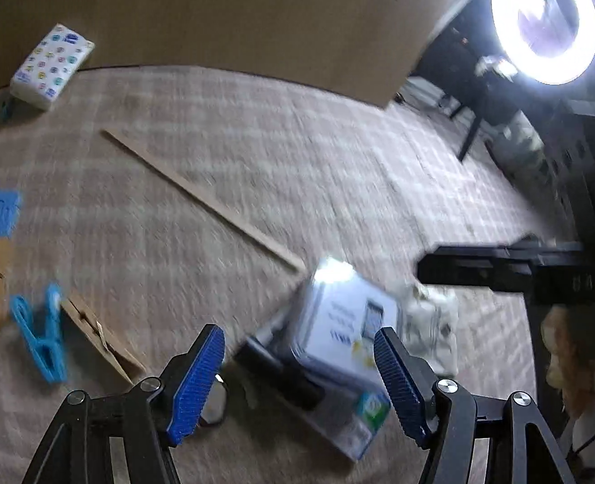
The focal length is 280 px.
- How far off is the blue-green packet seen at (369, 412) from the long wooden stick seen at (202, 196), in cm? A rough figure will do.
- About 17 cm.
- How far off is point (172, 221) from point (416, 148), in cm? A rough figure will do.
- About 29 cm.
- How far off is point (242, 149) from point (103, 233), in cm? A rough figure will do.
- About 11 cm.
